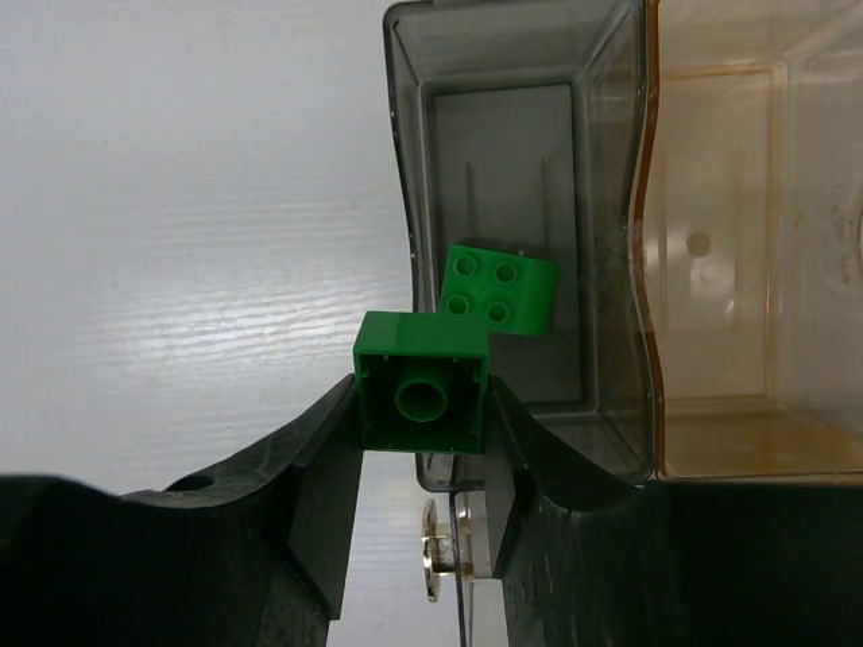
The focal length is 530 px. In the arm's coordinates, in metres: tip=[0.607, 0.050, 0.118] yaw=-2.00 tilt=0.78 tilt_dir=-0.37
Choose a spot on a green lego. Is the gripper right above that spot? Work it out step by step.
Green lego: pixel (421, 382)
Going straight down, the gripper lands at: (422, 387)
Offset right in the image ≈ 0.002 m
Offset up in the image ≈ 0.007 m
Image right, in the arm's axes = (cos(yaw), sin(yaw)) = (cos(-2.00), sin(-2.00)) = (-0.416, -0.909)
Image up, in the arm's axes = (-sin(yaw), cos(yaw)) = (0.909, -0.416)
Move = offset right × image right + offset up × image up = 0.002 × (-0.416, -0.909) + 0.007 × (0.909, -0.416) = (0.006, -0.005) m
Goal = tip + move = (0.607, 0.050) + (0.006, -0.005) = (0.613, 0.045) m
Length of the move = √(0.006² + (-0.005)²) = 0.008 m
Lined up (within 0.02 m)? 0.008 < 0.02, so yes
